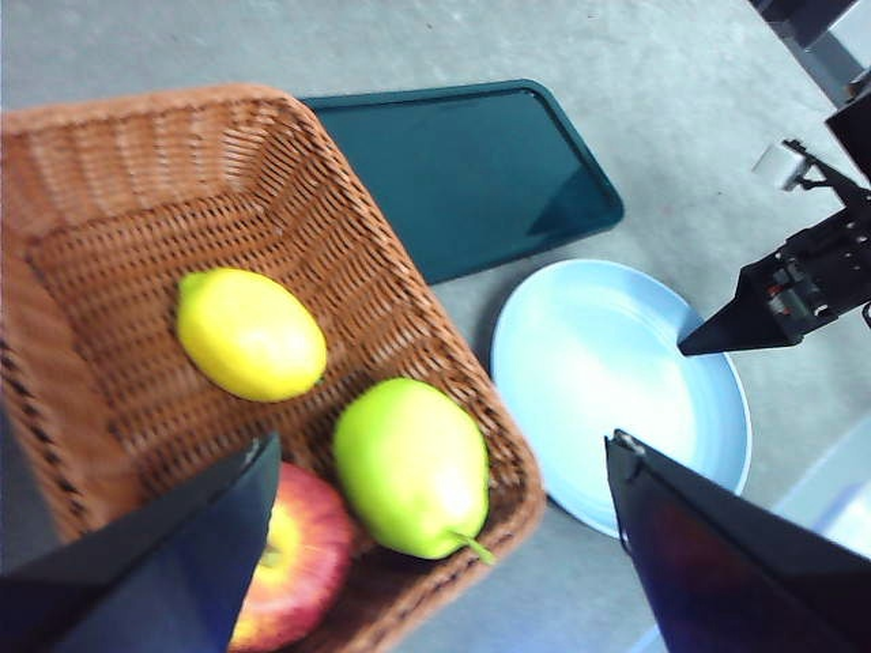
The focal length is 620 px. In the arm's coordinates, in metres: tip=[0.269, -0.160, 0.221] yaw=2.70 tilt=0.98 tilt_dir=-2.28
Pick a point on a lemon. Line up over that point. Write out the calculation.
Lemon: pixel (252, 333)
Spot straight below the gripper: (283, 605)
Error right in the image ≈ -0.040 m
Error up in the image ≈ 0.106 m
Image right, in the arm's axes = (cos(yaw), sin(yaw)) = (cos(2.70), sin(2.70)) = (-0.904, 0.427)
Image up, in the arm's axes = (-sin(yaw), cos(yaw)) = (-0.427, -0.904)
Move = error right · image right + error up · image up = -0.040 · (-0.904, 0.427) + 0.106 · (-0.427, -0.904) = (-0.009, -0.113) m
New position = tip + move = (0.269, -0.160) + (-0.009, -0.113) = (0.260, -0.273) m
Distance to move = √((-0.009)² + (-0.113)²) = 0.113 m
Lined up before the move (within 0.02 m)? 0.113 ≥ 0.02, so no
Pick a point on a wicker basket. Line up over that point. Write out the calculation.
Wicker basket: pixel (165, 163)
Spot straight below the gripper: (283, 605)
Error right in the image ≈ -0.103 m
Error up in the image ≈ 0.220 m
Image right, in the arm's axes = (cos(yaw), sin(yaw)) = (cos(2.70), sin(2.70)) = (-0.904, 0.427)
Image up, in the arm's axes = (-sin(yaw), cos(yaw)) = (-0.427, -0.904)
Move = error right · image right + error up · image up = -0.103 · (-0.904, 0.427) + 0.220 · (-0.427, -0.904) = (-0.001, -0.243) m
New position = tip + move = (0.269, -0.160) + (-0.001, -0.243) = (0.268, -0.403) m
Distance to move = √((-0.001)² + (-0.243)²) = 0.243 m
Lined up before the move (within 0.02 m)? 0.243 ≥ 0.02, so no
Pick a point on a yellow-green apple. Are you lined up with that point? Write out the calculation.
Yellow-green apple: pixel (411, 467)
Spot straight below the gripper: (283, 605)
Error right in the image ≈ 0.036 m
Error up in the image ≈ 0.046 m
Image right, in the arm's axes = (cos(yaw), sin(yaw)) = (cos(2.70), sin(2.70)) = (-0.904, 0.427)
Image up, in the arm's axes = (-sin(yaw), cos(yaw)) = (-0.427, -0.904)
Move = error right · image right + error up · image up = 0.036 · (-0.904, 0.427) + 0.046 · (-0.427, -0.904) = (-0.052, -0.026) m
New position = tip + move = (0.269, -0.160) + (-0.052, -0.026) = (0.217, -0.186) m
Distance to move = √((-0.052)² + (-0.026)²) = 0.058 m
Lined up (within 0.02 m)? 0.058 ≥ 0.02, so no
